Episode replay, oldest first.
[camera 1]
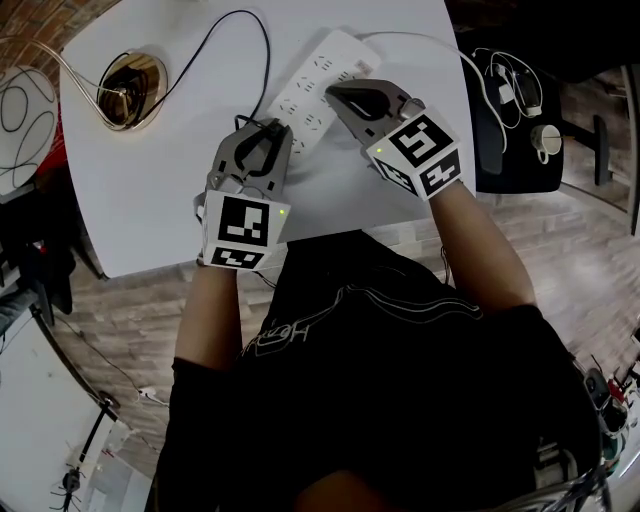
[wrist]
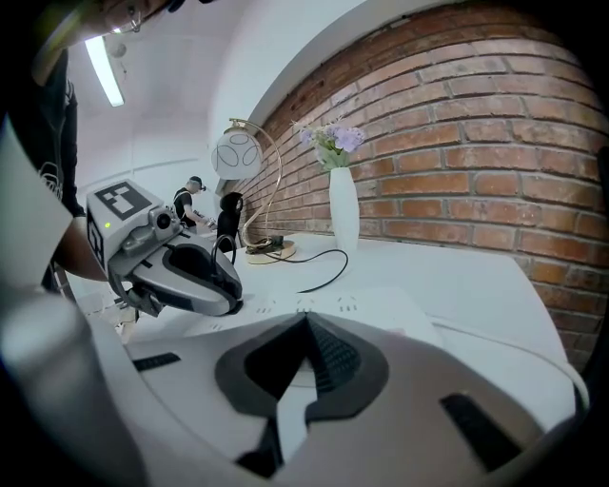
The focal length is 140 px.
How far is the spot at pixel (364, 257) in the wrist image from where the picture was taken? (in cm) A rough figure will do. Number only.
32
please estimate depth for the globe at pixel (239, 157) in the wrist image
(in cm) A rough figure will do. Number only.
28
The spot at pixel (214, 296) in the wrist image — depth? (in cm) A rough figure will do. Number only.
12
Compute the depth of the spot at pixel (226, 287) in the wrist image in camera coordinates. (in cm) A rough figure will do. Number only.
14
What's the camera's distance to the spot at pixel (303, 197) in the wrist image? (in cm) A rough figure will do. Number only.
66
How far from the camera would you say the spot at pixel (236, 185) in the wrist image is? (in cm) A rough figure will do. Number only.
153
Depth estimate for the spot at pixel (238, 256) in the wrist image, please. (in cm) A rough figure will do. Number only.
48
